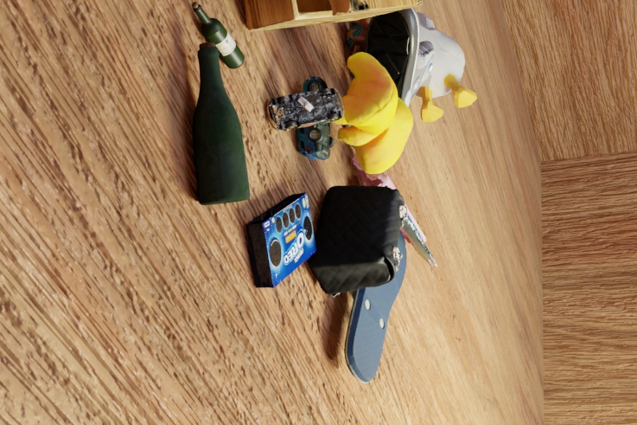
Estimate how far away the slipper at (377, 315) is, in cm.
121.2
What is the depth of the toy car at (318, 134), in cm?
112.5
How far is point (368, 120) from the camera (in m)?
1.122
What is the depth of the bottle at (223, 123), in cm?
85.3
